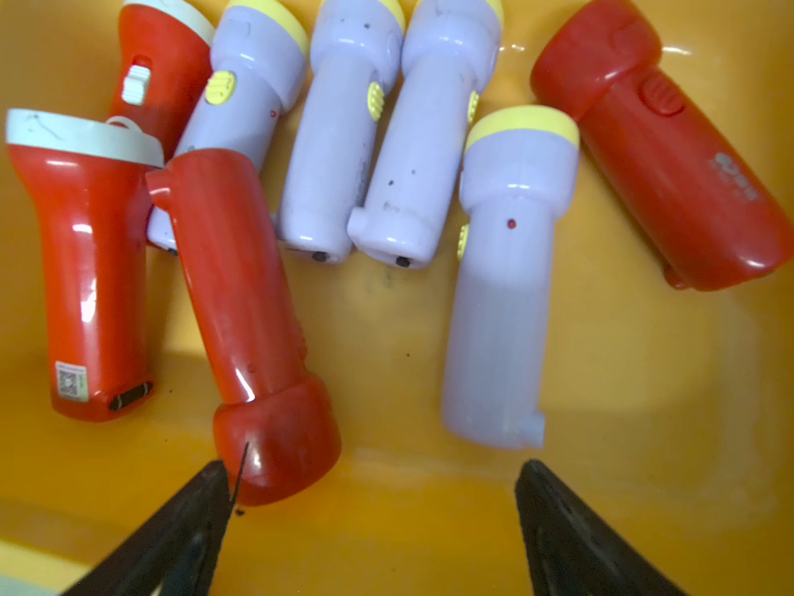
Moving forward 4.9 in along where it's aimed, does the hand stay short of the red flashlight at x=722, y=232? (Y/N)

N

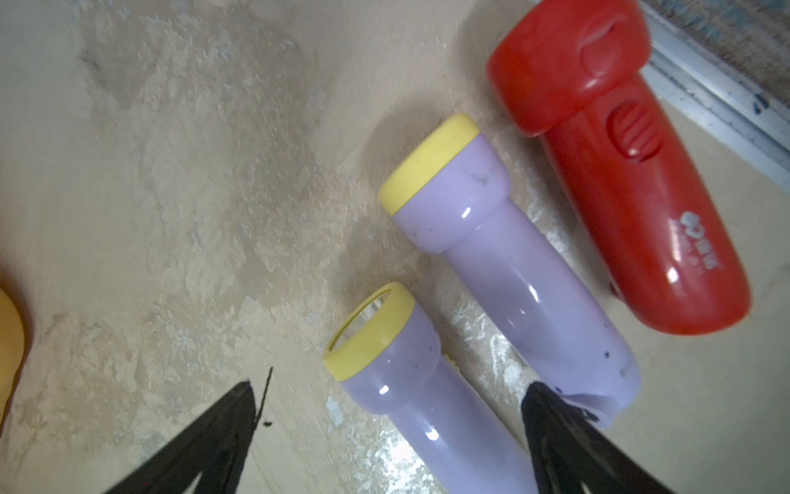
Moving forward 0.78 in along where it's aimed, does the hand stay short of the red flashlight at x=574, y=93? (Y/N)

Y

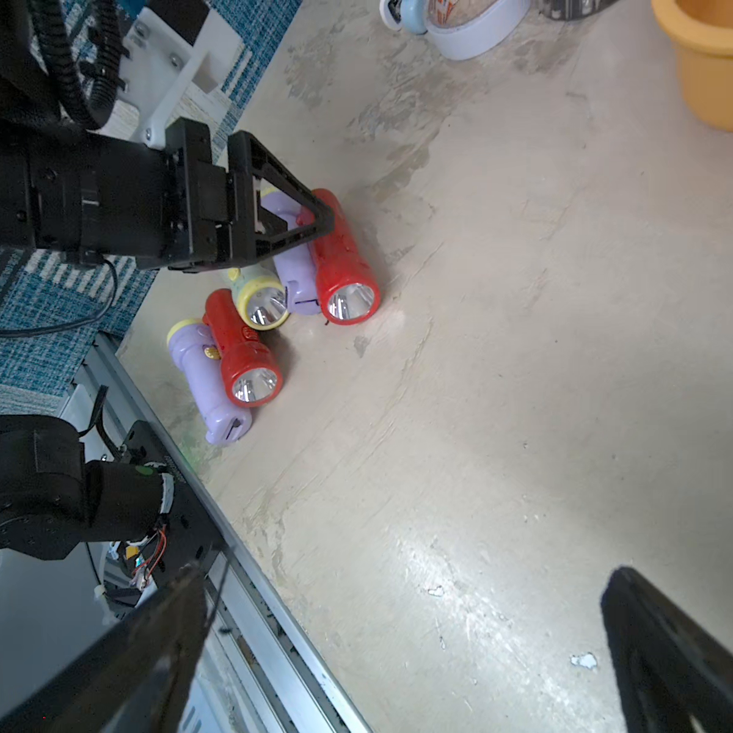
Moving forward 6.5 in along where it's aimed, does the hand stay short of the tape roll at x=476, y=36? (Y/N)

Y

